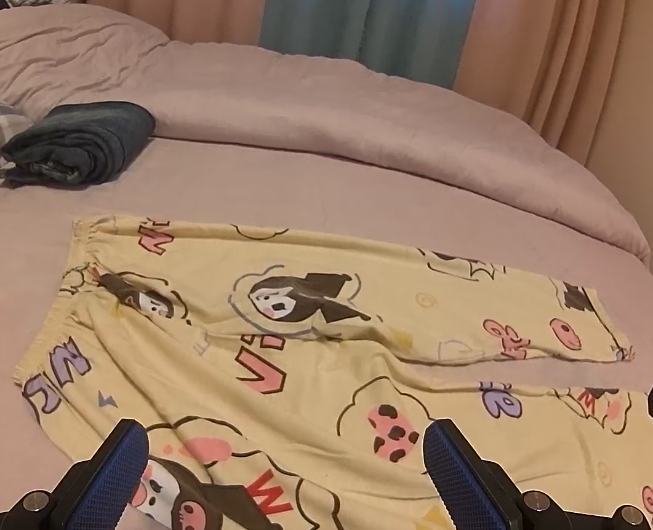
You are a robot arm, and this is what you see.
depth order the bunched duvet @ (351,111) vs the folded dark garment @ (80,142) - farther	the bunched duvet
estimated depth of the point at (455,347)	34.8 cm
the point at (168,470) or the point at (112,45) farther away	the point at (112,45)
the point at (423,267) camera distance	46.1 cm
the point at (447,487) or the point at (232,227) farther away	the point at (232,227)
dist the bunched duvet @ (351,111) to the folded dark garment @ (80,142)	50.2 cm
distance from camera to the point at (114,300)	30.2 cm
